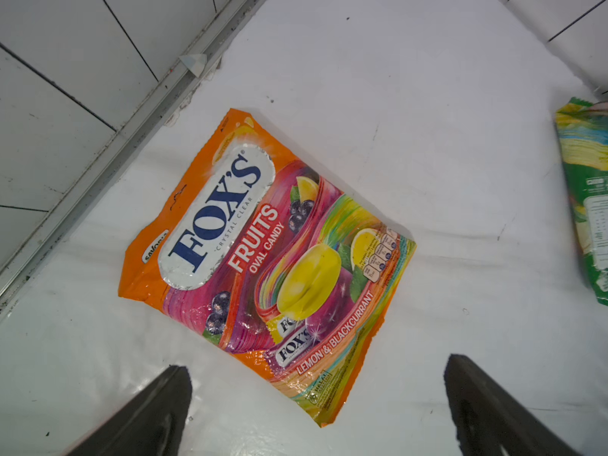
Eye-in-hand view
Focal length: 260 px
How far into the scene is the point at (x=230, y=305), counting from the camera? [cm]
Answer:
16.5
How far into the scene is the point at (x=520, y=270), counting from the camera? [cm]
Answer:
22.3
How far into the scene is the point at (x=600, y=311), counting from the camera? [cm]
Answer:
23.4
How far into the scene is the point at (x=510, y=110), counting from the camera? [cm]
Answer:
23.2
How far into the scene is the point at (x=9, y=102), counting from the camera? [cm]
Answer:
14.3
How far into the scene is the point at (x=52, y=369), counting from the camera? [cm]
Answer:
16.6
